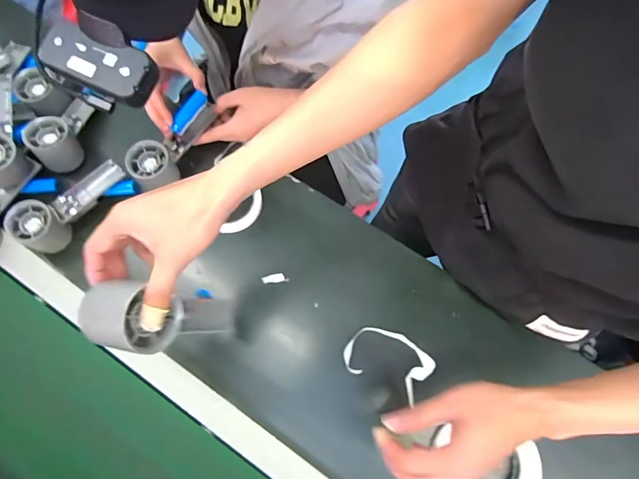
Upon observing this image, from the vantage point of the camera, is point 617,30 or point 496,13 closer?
point 617,30

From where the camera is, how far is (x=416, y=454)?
0.329m

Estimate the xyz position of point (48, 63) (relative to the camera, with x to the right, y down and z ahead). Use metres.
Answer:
(-0.247, -0.160, 0.373)

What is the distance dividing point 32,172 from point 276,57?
0.379 meters

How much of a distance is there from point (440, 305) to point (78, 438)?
53.5 centimetres

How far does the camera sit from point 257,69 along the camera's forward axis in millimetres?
608

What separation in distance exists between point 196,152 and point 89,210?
172 mm

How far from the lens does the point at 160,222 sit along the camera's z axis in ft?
0.996

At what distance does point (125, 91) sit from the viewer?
364mm

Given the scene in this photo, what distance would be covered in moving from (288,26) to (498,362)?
48.9 cm

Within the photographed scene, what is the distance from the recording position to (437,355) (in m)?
0.503

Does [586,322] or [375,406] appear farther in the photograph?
[375,406]

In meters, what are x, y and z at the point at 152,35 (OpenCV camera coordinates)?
(-0.148, -0.181, 0.364)

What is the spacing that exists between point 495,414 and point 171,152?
51.1 cm

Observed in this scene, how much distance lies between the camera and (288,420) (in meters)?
0.501

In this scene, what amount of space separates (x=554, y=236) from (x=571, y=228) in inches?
0.67

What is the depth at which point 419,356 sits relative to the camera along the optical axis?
507 millimetres

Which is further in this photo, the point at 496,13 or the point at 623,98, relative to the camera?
the point at 496,13

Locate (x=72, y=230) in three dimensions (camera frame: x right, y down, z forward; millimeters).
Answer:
(-344, -12, 562)

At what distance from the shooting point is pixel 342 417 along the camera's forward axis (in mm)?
507

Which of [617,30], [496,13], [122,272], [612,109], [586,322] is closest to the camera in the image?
[617,30]

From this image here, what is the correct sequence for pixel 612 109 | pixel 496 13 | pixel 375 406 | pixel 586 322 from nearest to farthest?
1. pixel 612 109
2. pixel 496 13
3. pixel 586 322
4. pixel 375 406

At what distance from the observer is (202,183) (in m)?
0.306
